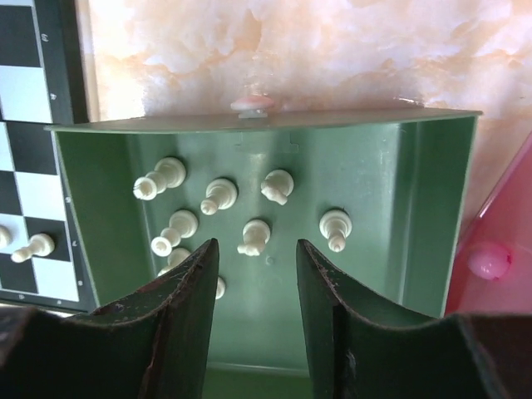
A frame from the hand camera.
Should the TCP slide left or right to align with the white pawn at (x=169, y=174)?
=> Left.
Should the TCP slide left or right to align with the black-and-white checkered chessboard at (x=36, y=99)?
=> Left.
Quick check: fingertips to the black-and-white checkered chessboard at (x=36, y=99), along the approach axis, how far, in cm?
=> 9.3 cm.
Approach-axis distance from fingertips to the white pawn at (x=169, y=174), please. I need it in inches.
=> 2.3 in.
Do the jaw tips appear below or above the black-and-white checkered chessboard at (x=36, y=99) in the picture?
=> Below.
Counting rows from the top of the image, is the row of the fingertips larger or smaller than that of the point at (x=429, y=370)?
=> Smaller.
